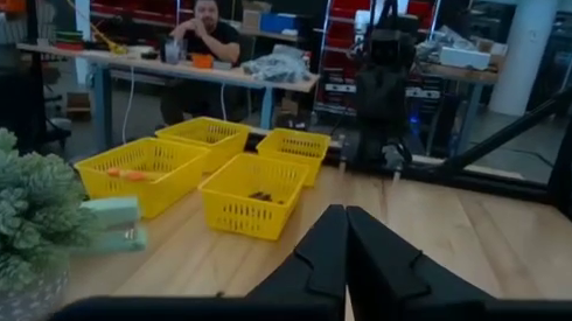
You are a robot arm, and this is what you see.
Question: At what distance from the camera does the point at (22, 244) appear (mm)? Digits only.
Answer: 263

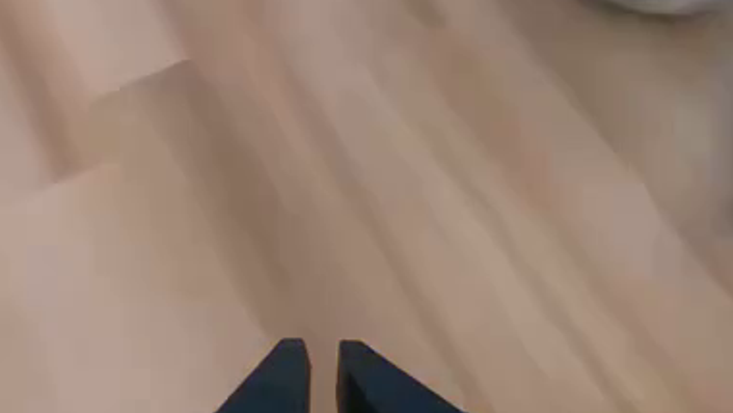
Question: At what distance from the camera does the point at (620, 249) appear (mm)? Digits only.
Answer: 228

